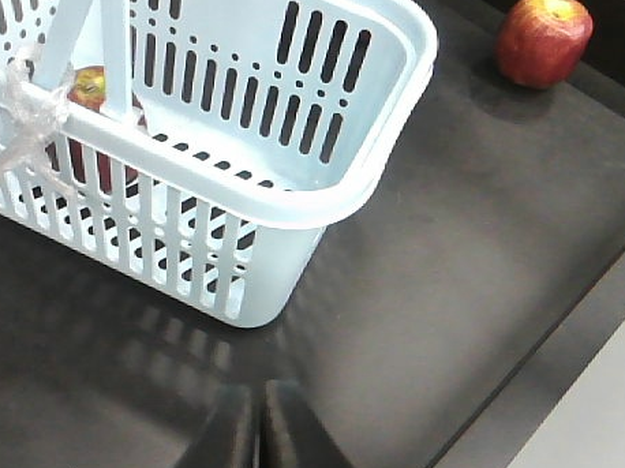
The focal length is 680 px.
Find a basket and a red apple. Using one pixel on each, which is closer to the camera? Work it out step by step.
Basket: pixel (276, 74), depth ≈ 46.4 cm
Red apple: pixel (545, 30), depth ≈ 57.3 cm
Compare the depths: 46.4 < 57.3
Answer: basket
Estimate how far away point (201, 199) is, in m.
0.321
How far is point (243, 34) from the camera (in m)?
0.448
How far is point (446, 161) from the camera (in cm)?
54.8
